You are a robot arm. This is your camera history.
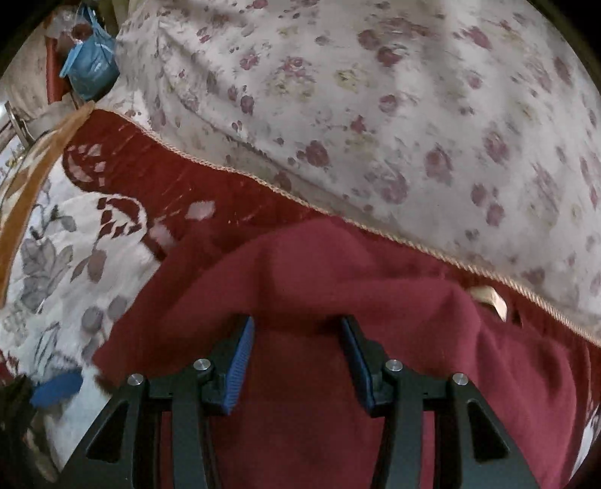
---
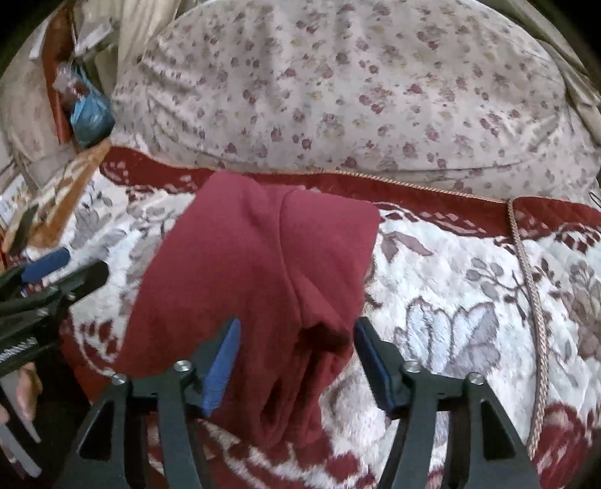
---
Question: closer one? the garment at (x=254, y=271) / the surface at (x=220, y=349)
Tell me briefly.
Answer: The surface at (x=220, y=349) is closer to the camera.

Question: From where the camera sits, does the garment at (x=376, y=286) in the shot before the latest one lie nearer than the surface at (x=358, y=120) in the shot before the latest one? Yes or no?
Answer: Yes

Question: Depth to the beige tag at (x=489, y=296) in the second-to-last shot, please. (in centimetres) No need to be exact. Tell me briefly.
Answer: The beige tag at (x=489, y=296) in the second-to-last shot sits about 14cm away.

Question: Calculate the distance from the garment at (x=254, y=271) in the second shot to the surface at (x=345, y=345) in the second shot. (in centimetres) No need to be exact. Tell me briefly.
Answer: 8cm or so.

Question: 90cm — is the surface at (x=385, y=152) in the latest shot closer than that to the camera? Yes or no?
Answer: Yes

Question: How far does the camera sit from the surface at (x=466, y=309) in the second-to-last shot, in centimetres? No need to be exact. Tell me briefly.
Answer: It's roughly 10cm from the lens.

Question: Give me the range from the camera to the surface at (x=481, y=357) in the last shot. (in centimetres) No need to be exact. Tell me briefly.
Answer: Depth: 15cm.

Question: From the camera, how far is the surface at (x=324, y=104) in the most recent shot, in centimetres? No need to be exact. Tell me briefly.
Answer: Estimated at 39cm.

